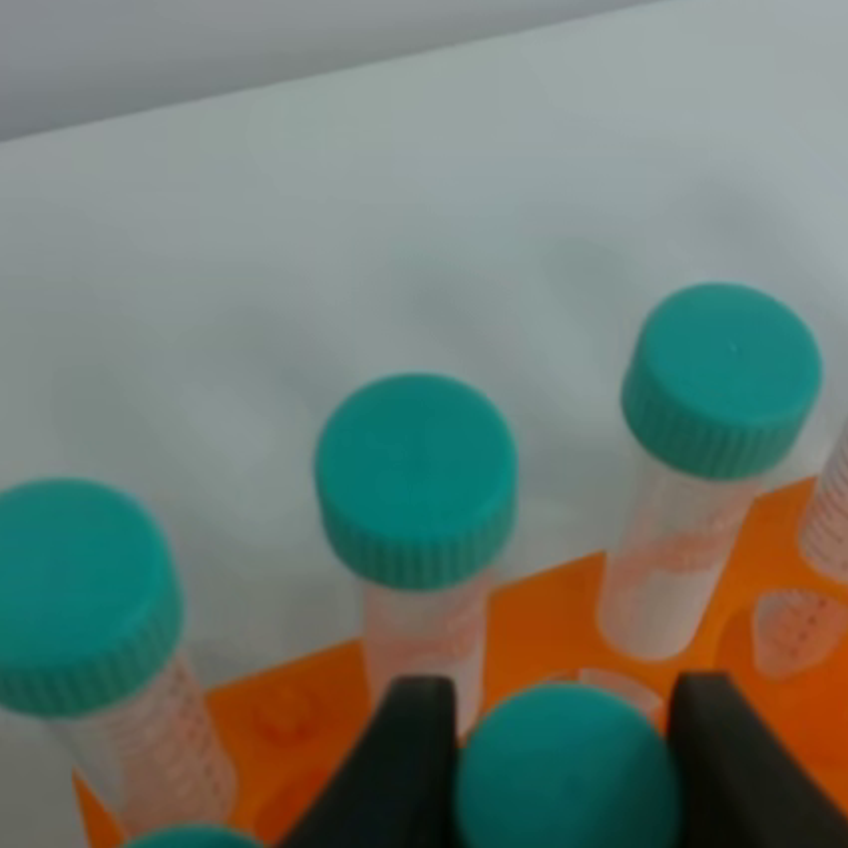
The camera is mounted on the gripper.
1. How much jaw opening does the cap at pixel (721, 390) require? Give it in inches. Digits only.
0.8
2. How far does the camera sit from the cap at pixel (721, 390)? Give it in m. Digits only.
0.139
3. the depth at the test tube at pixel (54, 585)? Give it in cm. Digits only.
12.0
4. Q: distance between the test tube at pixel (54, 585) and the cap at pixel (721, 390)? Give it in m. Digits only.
0.074
